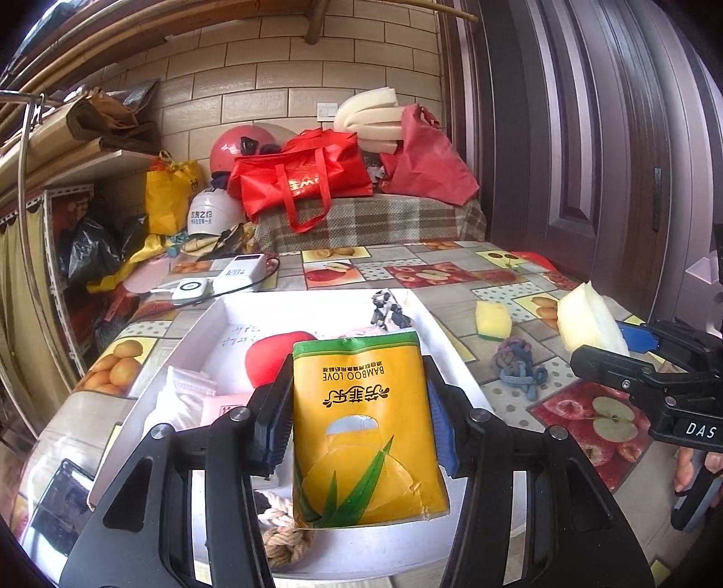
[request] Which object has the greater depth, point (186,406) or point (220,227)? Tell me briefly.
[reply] Point (220,227) is further away.
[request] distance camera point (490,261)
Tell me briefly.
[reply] Close to 60.1 cm.
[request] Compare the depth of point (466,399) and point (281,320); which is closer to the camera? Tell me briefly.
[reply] Point (466,399) is the nearer one.
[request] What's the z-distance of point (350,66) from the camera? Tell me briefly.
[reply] The camera is 87.6 cm from point (350,66).
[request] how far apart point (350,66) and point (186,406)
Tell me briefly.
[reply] ~126.7 cm
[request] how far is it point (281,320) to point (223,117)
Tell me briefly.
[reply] I get 99.1 cm.
